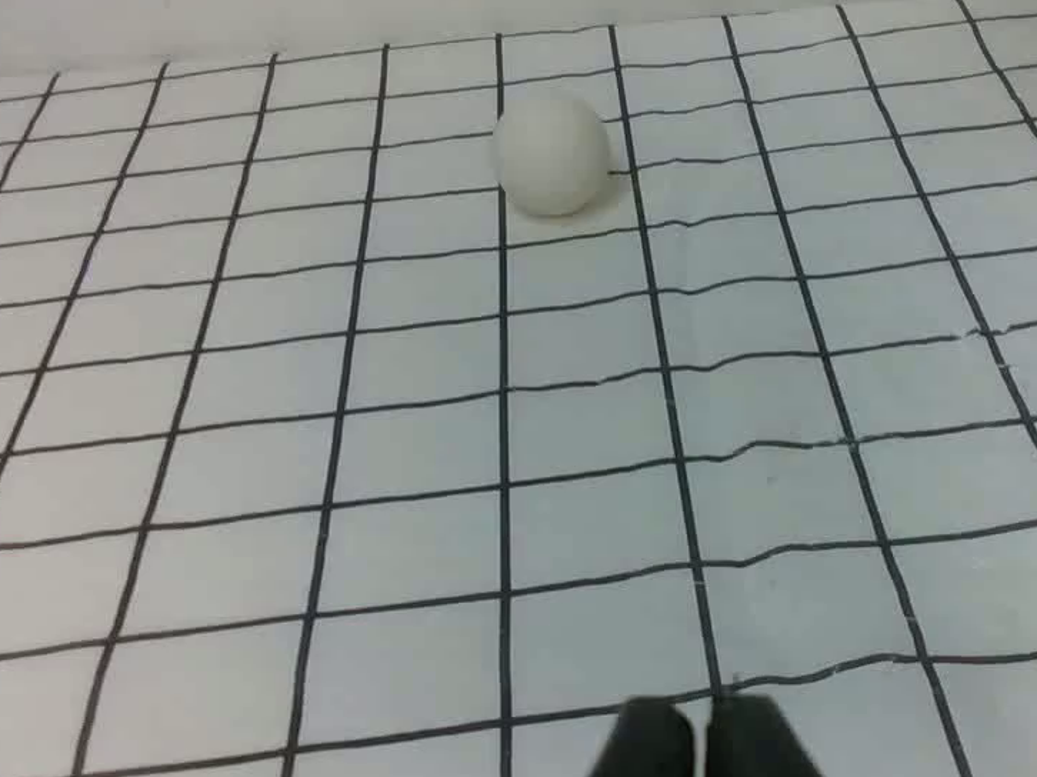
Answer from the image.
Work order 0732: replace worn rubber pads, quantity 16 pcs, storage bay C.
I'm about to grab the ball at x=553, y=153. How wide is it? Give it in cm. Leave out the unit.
4.1

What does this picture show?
A round white object sits on a white surface marked with a grid of black lines, with dark gripper tips blurred at the bottom edge.

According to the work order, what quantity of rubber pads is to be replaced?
16 pcs

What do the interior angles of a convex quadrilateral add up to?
They add up to 360 degrees.

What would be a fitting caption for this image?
White ball on a gridded surface

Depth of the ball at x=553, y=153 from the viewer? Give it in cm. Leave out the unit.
42.3

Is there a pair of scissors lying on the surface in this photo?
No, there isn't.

